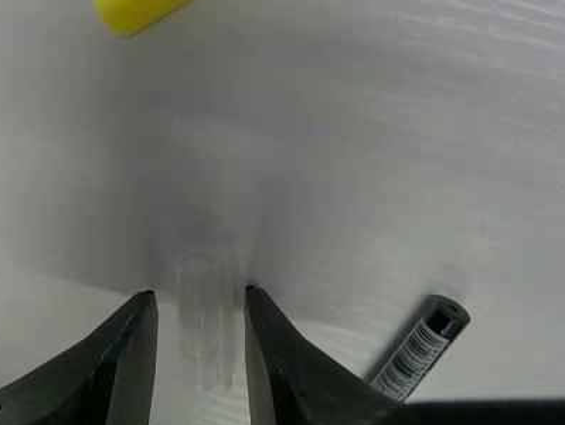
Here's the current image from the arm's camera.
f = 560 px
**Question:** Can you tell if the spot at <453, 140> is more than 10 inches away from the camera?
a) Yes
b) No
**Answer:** b) No

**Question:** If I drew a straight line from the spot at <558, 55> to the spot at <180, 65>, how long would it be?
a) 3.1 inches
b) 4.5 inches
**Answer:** a) 3.1 inches

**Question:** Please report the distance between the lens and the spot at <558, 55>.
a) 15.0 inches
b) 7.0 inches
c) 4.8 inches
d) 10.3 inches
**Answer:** c) 4.8 inches

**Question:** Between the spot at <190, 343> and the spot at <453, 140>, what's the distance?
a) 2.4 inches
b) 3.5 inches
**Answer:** b) 3.5 inches

